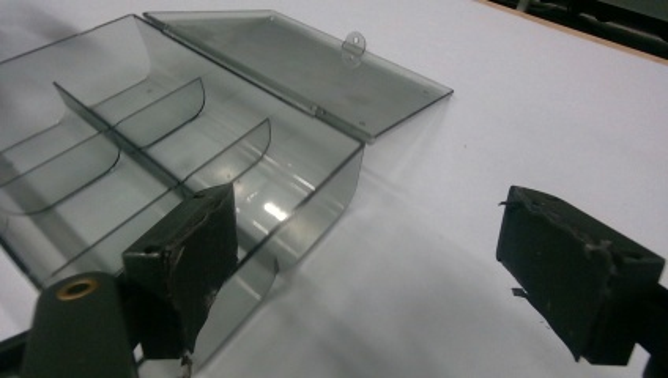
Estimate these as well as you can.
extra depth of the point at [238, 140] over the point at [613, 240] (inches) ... 4.4
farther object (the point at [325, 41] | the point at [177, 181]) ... point at [325, 41]
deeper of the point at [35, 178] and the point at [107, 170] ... point at [107, 170]
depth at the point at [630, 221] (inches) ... 7.5
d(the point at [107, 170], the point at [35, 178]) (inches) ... 1.3
